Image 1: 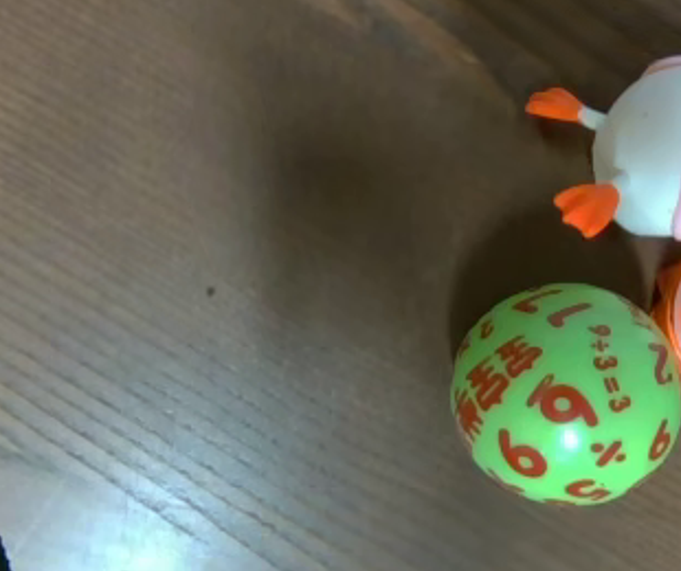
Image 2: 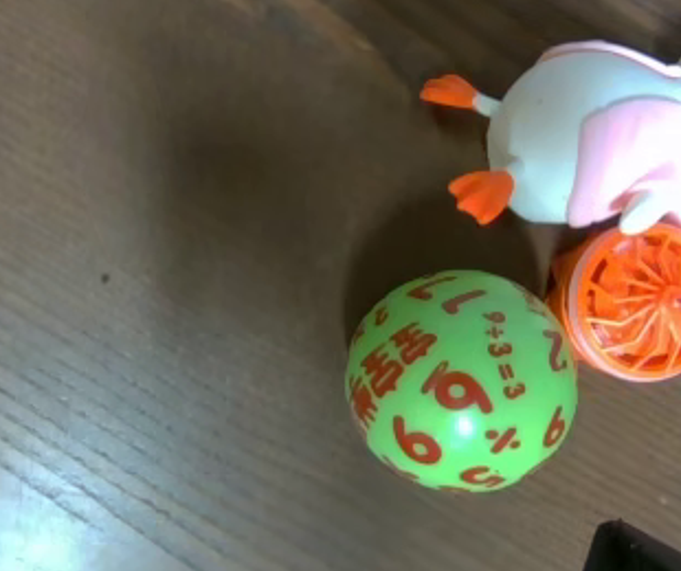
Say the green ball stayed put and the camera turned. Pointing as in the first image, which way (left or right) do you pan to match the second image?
right
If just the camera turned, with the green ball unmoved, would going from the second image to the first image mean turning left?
yes
